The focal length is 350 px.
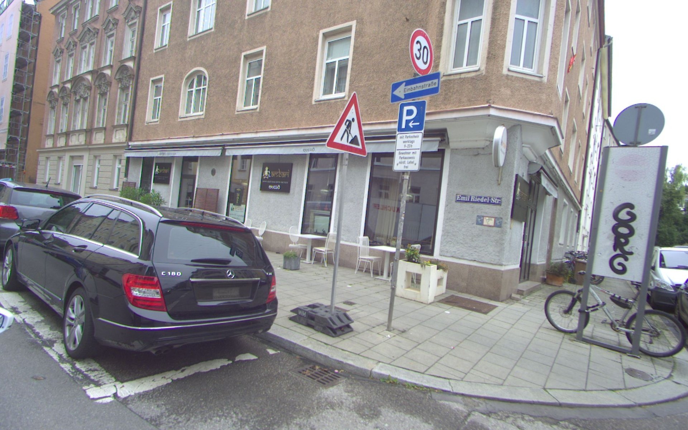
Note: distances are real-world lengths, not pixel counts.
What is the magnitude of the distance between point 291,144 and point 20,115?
32.1 meters

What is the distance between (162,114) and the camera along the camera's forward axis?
1632cm

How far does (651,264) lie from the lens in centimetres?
503

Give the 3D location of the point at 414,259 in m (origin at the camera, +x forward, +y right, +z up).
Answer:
(6.96, 1.35, -0.67)

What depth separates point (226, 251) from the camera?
4375 millimetres

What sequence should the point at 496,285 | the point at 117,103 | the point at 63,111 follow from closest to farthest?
1. the point at 496,285
2. the point at 117,103
3. the point at 63,111

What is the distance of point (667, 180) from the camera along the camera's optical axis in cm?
500

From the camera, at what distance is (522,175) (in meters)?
7.99

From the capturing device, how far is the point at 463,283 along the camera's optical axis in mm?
7942

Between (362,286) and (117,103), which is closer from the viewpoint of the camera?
(362,286)

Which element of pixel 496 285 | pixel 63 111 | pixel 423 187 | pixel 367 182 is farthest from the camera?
pixel 63 111

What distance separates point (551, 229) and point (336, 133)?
1143cm

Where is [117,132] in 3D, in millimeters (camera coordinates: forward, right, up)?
(19046, -12300, 4760)

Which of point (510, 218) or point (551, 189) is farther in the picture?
point (551, 189)

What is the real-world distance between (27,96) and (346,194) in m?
34.6

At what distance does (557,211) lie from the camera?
13683 millimetres

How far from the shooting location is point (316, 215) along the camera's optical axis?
439 inches

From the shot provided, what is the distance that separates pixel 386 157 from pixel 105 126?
18022 millimetres

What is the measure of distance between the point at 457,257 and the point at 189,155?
11254 millimetres

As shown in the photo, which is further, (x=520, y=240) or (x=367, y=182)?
(x=367, y=182)

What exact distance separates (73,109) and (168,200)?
13558 millimetres

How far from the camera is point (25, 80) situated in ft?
101

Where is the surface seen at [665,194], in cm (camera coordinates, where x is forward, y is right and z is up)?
(503, 455, 42)
